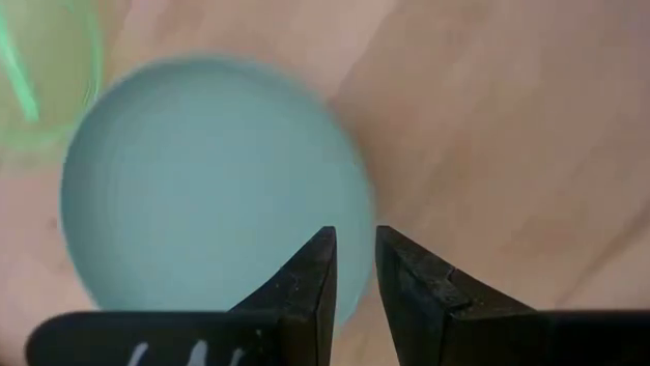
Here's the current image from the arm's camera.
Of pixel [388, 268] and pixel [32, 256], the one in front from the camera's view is pixel [388, 268].
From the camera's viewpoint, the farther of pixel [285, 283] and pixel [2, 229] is pixel [2, 229].
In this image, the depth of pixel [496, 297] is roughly 63 millimetres.
